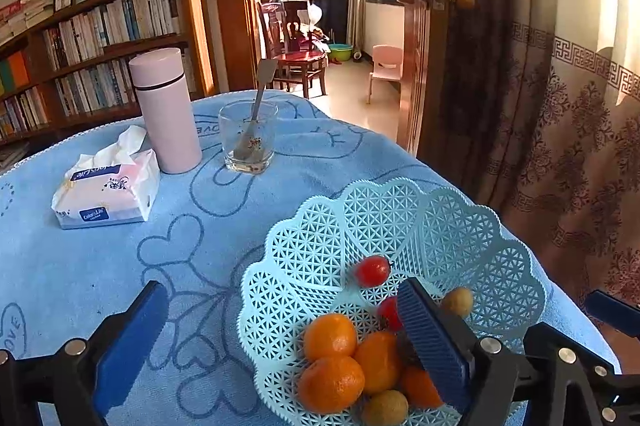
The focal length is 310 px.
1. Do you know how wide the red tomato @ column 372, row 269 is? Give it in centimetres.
2.9
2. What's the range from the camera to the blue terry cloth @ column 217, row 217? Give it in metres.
0.318
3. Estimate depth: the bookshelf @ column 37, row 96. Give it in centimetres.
114.8
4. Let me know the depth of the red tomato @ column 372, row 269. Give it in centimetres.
22.5
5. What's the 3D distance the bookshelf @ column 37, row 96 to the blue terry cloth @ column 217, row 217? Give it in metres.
1.555
